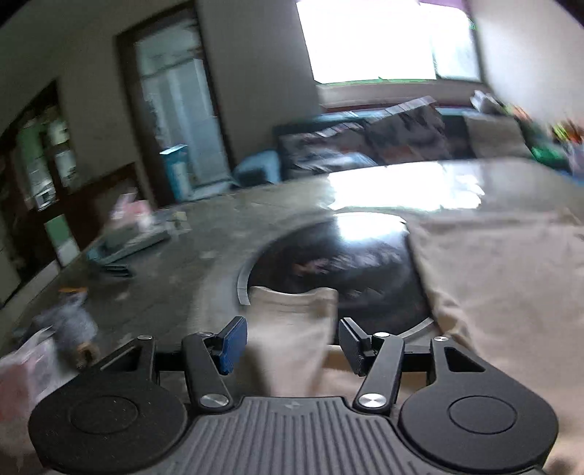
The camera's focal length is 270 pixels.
Prompt: What's the straight distance from the sleeve seen at 296,314 over to the dark round inset seen at 339,263?
A: 8 cm
B: 4 cm
C: 6 cm
Response: A

Prompt: Let me check the distance from pixel 429,276 to pixel 142,89.
A: 495 cm
B: 264 cm
Response: B

Prompt: depth of pixel 493,316
A: 17 cm
B: 35 cm
Response: A

Prompt: Checking: how far is the sleeve seen at 296,314 from my camera right now?
A: 34 cm
B: 23 cm
Response: B

Prompt: Find out if the dark round inset seen at 339,263 is farther than 51 cm from the camera
A: No
B: Yes
Response: A

Prompt: What's the camera depth reading for pixel 231,64?
A: 168 cm
B: 108 cm
Response: A

